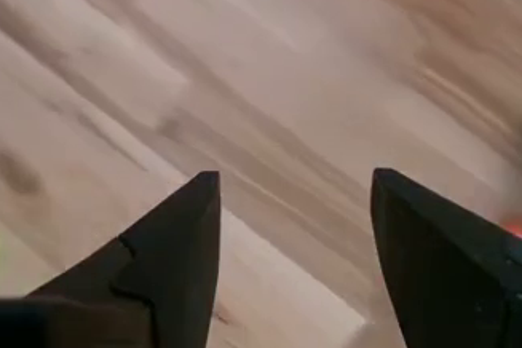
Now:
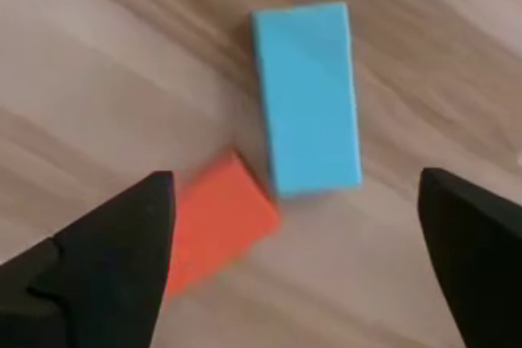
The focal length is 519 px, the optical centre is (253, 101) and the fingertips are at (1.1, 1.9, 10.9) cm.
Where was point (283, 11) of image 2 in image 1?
out of view
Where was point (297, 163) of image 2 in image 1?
out of view
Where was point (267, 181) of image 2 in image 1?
out of view
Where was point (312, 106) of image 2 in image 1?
out of view
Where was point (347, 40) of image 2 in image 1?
out of view
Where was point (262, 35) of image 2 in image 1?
out of view
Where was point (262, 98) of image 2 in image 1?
out of view
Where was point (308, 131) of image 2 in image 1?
out of view
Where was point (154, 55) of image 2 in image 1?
[458, 142]
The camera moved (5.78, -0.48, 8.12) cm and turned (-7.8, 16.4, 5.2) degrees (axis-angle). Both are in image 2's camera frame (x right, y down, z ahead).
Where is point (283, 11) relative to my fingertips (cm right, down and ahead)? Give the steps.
In image 1: out of view, so can't triangulate
Depth by eye ~ 16.5 cm
Right of the camera = (x - centre x) * depth / focal length = (283 - 253) * 16.5 / 519 = 1.0 cm
Down from the camera = (y - centre y) * depth / focal length = (11 - 101) * 16.5 / 519 = -2.9 cm
From the fingertips = (right, down, depth) - fingertips = (1.0, -2.9, 16.5) - (1.1, 1.9, 10.9) = (-0.1, -4.8, 5.6) cm
Is that point where the fingertips would close? no
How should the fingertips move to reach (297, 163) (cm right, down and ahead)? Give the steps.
In image 1: out of view, so can't triangulate
Depth by eye ~ 17.3 cm
Right of the camera = (x - centre x) * depth / focal length = (297 - 253) * 17.3 / 519 = 1.5 cm
Down from the camera = (y - centre y) * depth / focal length = (163 - 101) * 17.3 / 519 = 2.1 cm
From the fingertips = (right, down, depth) - fingertips = (1.5, 2.1, 17.3) - (1.1, 1.9, 10.9) = (0.4, 0.2, 6.4) cm
Is that point where the fingertips would close? no
